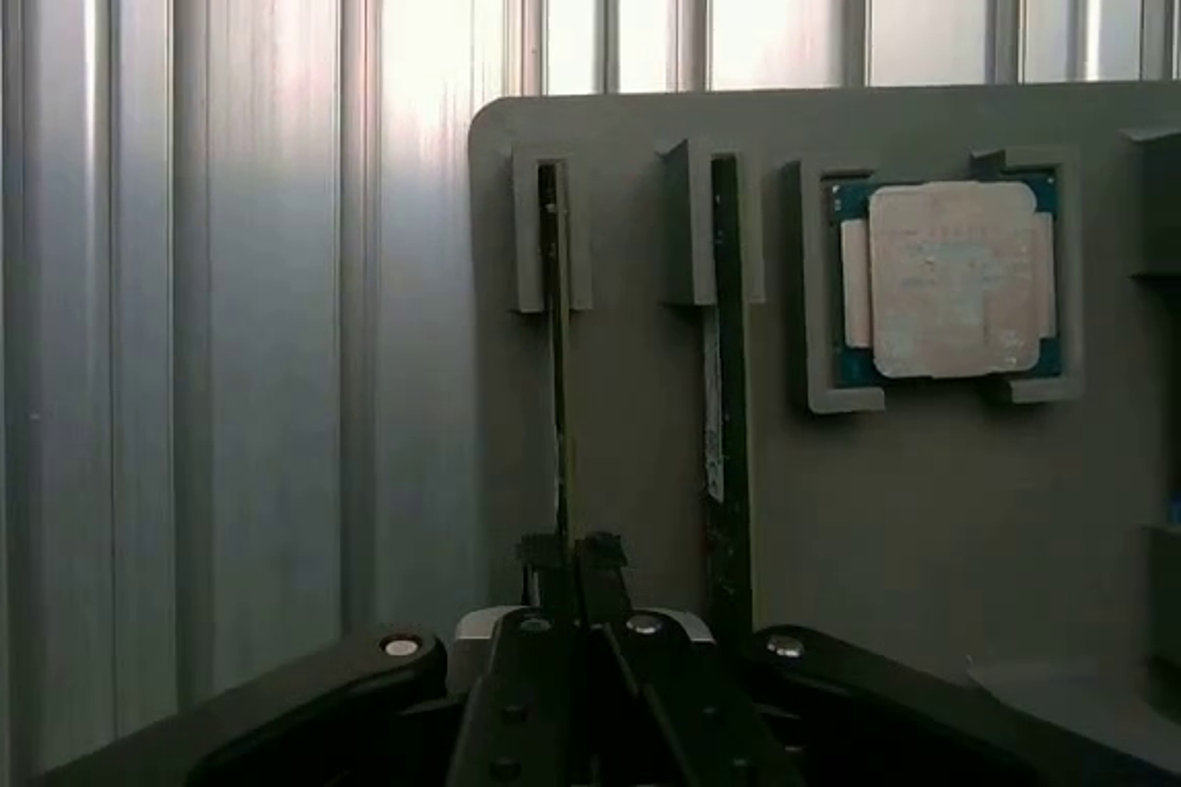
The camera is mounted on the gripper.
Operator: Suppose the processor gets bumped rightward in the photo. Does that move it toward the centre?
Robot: no
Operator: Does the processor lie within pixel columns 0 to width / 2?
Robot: no
